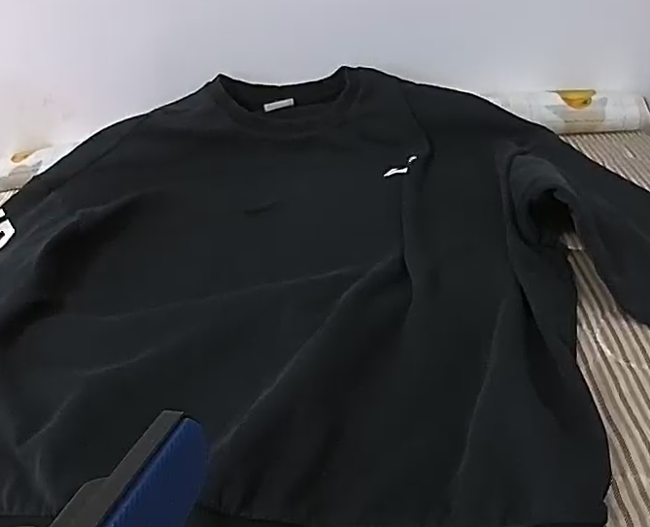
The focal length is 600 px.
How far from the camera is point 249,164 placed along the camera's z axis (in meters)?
0.678

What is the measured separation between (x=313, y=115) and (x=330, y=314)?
1.088ft

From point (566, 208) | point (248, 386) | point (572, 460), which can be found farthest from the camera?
point (566, 208)

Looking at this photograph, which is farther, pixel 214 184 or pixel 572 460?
pixel 214 184

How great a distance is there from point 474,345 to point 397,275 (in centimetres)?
10.5

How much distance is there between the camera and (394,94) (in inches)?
27.57

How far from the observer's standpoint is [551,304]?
1.427 feet

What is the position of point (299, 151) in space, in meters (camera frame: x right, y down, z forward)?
(-0.031, -0.127, 0.685)

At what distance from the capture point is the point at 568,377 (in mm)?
361

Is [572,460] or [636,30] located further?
[636,30]

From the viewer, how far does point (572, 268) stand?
0.483 m

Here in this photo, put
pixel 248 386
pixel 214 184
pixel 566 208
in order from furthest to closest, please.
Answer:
1. pixel 214 184
2. pixel 566 208
3. pixel 248 386

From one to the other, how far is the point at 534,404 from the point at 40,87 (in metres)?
0.720

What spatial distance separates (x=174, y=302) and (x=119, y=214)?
0.157m

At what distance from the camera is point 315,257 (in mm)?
529

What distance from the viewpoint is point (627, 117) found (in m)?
0.691

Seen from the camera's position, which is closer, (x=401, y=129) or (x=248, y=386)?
(x=248, y=386)

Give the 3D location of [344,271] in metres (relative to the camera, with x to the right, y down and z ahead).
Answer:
(0.016, 0.006, 0.505)

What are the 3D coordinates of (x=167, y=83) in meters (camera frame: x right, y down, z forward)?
(-0.210, -0.224, 0.732)

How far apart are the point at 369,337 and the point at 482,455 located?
133mm

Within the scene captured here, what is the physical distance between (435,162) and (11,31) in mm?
587

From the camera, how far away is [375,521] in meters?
0.311

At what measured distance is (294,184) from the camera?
0.638 metres
